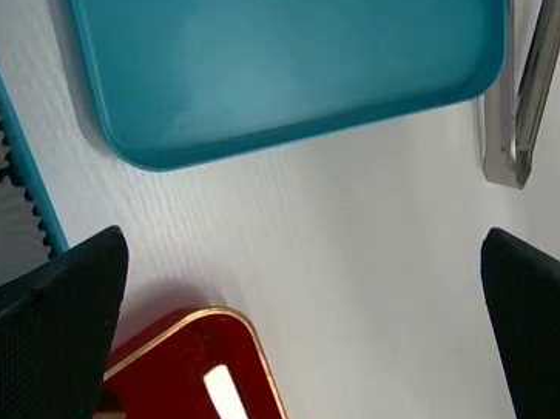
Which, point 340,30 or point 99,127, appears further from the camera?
point 340,30

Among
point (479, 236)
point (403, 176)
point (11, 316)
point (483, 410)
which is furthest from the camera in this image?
point (483, 410)

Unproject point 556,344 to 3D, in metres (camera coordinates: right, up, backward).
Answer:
(0.047, -0.023, -0.101)

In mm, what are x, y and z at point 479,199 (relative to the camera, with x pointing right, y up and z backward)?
(134, 7, -401)

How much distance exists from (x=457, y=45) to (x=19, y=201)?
0.650ft

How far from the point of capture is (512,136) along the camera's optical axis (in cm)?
38.0

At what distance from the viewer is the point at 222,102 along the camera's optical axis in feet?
0.814

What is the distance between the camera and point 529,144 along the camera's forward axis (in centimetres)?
38.4

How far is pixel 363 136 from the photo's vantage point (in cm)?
31.8

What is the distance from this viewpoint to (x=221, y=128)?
251 mm

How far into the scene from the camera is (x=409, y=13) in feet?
0.863

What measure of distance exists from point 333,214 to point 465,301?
155 mm

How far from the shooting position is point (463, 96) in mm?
285

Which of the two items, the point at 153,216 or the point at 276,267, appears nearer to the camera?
the point at 153,216

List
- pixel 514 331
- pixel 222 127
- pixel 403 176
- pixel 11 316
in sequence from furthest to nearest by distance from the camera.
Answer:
pixel 403 176
pixel 222 127
pixel 514 331
pixel 11 316

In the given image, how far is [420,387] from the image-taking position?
16.03 inches

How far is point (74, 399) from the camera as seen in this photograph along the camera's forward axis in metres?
0.116

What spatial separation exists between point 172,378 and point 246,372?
0.036 meters

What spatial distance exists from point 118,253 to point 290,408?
21.8 cm

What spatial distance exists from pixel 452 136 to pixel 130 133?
0.212 meters

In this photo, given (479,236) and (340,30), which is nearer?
(340,30)

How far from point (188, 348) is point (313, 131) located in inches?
4.38

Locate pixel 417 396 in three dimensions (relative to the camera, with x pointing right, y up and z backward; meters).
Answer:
(0.092, -0.124, -0.407)
